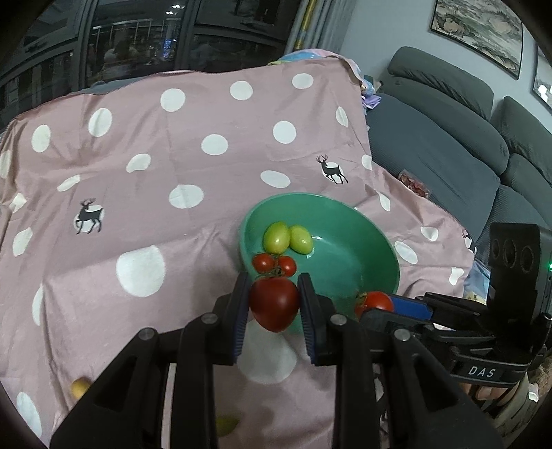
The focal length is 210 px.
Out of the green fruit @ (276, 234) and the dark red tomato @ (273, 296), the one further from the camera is the green fruit.
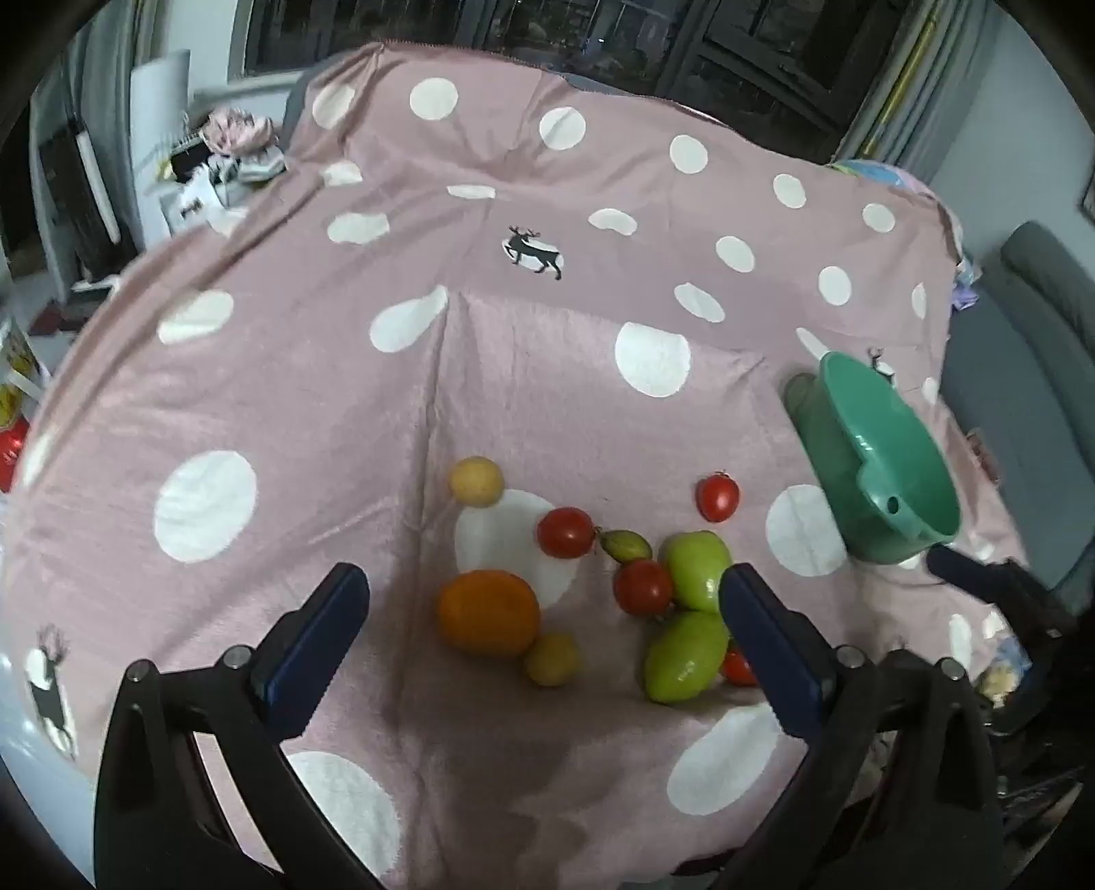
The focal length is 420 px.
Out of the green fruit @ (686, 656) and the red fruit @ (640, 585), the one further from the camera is the red fruit.
